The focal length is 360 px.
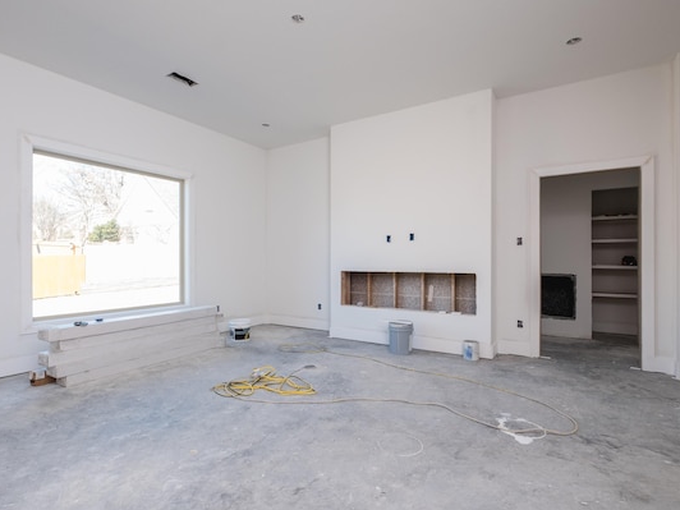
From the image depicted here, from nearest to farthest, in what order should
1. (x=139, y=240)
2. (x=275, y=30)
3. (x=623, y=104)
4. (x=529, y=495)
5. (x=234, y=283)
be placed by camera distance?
(x=529, y=495) → (x=275, y=30) → (x=623, y=104) → (x=139, y=240) → (x=234, y=283)

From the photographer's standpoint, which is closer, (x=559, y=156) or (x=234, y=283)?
(x=559, y=156)

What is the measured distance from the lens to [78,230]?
4488 mm

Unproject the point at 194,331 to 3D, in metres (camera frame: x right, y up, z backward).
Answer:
(-1.94, -1.02, -4.71)

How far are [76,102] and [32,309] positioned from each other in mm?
2480

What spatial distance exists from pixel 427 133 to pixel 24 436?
5166 millimetres

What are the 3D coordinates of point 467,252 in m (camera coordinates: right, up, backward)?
(1.66, 0.03, -4.69)

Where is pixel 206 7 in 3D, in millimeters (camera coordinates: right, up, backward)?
(-1146, 2119, -2998)

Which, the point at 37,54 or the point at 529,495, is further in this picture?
the point at 37,54

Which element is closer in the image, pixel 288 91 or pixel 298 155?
pixel 288 91

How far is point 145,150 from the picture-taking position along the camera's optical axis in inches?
196

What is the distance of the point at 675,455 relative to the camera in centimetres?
227

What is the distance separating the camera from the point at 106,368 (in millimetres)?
3708

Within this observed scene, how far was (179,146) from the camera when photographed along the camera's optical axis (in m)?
5.42

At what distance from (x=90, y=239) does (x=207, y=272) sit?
5.62 ft

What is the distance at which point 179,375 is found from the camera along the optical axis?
12.4 feet

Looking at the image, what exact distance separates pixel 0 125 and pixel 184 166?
2.17 metres

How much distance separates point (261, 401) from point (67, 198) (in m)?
3.58

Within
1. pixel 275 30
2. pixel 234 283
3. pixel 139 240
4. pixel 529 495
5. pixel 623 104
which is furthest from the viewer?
pixel 234 283

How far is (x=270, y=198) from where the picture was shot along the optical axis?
698 centimetres

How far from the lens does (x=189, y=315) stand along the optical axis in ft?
15.4

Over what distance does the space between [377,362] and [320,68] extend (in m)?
3.49

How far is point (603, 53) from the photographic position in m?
3.73
